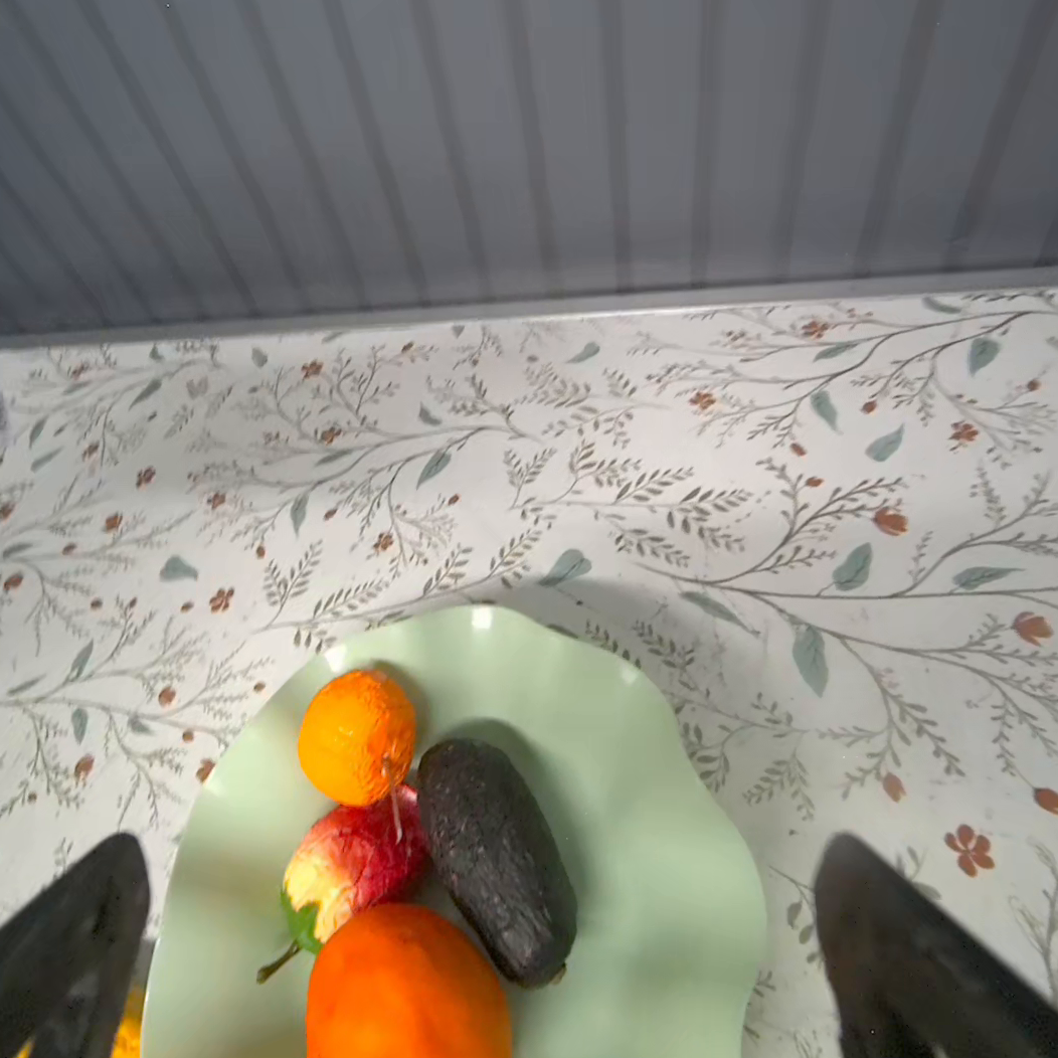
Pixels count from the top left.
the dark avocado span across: 45 millimetres
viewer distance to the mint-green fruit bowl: 249 millimetres
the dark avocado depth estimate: 266 millimetres
